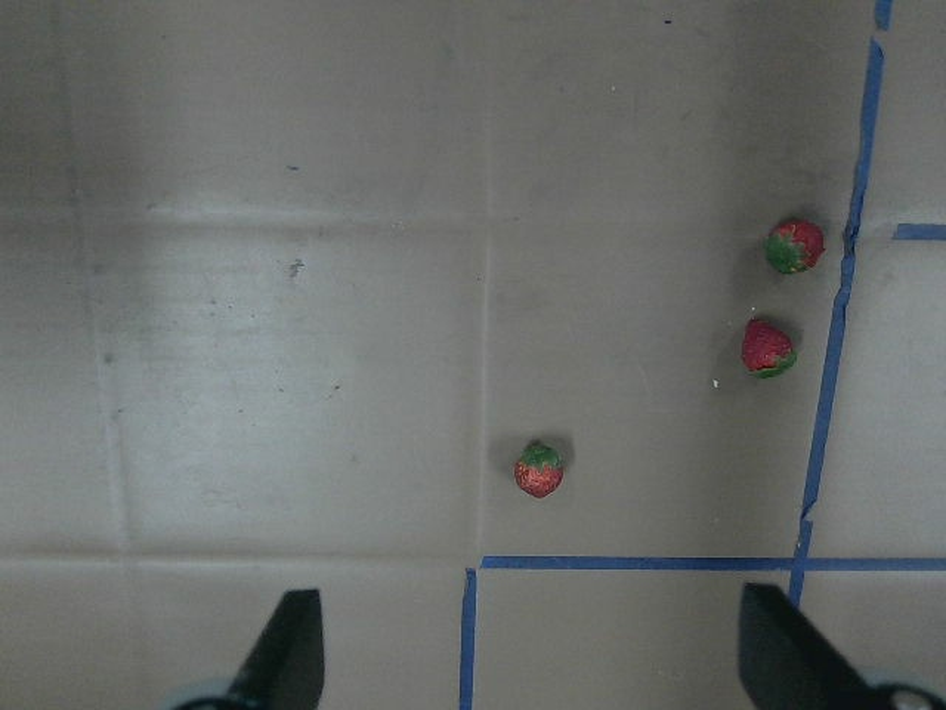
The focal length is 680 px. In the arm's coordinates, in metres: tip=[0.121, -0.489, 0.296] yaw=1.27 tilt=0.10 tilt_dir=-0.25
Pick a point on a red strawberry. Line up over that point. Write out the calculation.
Red strawberry: at (766, 351)
Spot straight below the gripper: (493, 357)
Offset right in the image ~ 0.170 m
Offset up in the image ~ 0.006 m
Image right, in the arm's axes = (cos(yaw), sin(yaw)) = (cos(1.27), sin(1.27)) = (0.296, 0.955)
Image up, in the arm's axes = (-sin(yaw), cos(yaw)) = (-0.955, 0.296)
Move = offset right * image right + offset up * image up = 0.170 * (0.296, 0.955) + 0.006 * (-0.955, 0.296) = (0.045, 0.164) m
Goal = tip + move = (0.121, -0.489) + (0.045, 0.164) = (0.166, -0.325) m
Length of the move = sqrt(0.045**2 + 0.164**2) = 0.170 m
Lined up already (within 0.02 m)? 0.170 >= 0.02, so no
